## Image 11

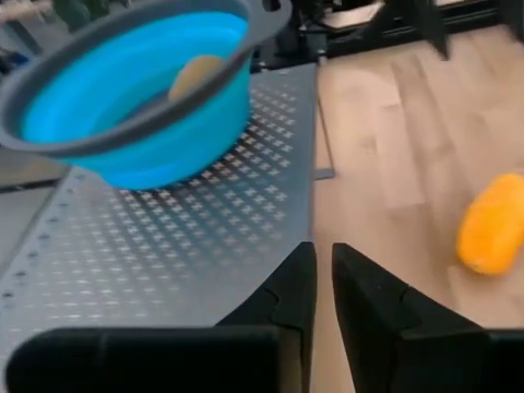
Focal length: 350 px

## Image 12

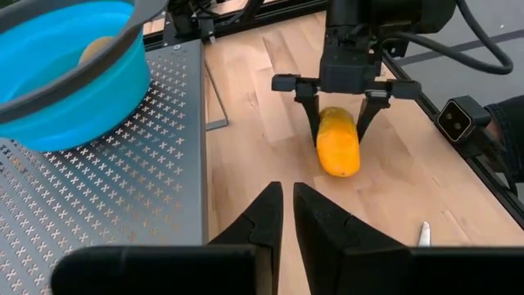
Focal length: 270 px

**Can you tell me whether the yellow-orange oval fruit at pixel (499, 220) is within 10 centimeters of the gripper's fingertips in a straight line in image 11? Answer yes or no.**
no

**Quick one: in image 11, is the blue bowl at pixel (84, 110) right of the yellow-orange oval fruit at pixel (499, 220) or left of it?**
left

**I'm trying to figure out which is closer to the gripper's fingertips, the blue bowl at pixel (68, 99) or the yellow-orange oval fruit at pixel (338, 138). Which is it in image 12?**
blue bowl

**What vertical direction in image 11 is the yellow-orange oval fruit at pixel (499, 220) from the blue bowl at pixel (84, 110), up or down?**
down

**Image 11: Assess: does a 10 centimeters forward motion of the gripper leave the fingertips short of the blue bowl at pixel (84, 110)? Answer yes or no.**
yes

